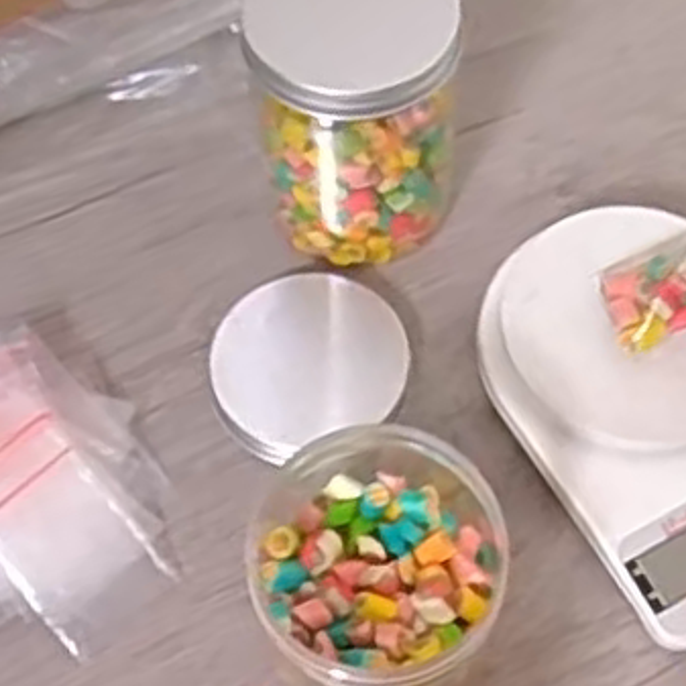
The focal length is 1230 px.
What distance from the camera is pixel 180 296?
1.937ft

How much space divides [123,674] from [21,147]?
281 millimetres

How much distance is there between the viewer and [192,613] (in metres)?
0.509

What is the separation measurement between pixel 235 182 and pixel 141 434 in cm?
14.3

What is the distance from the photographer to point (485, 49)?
2.154 ft

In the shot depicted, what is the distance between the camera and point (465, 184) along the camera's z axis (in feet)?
1.988

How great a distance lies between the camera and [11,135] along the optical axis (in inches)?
24.97

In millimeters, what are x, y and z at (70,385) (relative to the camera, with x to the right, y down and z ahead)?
(-120, 19, 546)

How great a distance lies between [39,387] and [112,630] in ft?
0.357

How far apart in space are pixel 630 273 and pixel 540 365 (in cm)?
5.5

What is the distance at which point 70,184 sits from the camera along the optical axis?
62.6 centimetres

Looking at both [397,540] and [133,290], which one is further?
[133,290]

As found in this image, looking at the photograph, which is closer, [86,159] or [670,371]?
[670,371]

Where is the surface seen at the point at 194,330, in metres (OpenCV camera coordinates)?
(-0.070, -0.006, 0.582)

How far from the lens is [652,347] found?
0.519m

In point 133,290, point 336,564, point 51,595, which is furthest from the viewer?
point 133,290

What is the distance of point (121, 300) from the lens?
0.591 meters

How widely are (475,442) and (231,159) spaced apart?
19.5 centimetres

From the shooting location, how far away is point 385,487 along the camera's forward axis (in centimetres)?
46.2

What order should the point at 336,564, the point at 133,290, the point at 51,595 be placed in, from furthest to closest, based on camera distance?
the point at 133,290, the point at 51,595, the point at 336,564

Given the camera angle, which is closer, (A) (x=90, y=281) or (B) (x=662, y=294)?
(B) (x=662, y=294)

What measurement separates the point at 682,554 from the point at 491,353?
115 mm

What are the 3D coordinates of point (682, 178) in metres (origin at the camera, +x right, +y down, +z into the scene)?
(0.170, -0.083, 0.610)
